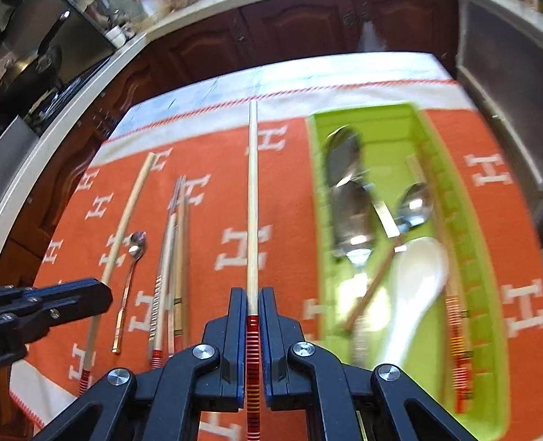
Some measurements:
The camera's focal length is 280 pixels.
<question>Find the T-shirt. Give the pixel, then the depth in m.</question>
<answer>T-shirt not visible</answer>
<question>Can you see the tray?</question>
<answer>yes</answer>
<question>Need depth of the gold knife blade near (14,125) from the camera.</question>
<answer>not in frame</answer>
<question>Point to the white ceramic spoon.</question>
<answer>(416,281)</answer>
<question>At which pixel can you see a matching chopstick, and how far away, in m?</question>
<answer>(252,192), 0.146 meters</answer>
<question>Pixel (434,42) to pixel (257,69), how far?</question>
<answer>~0.754 meters</answer>
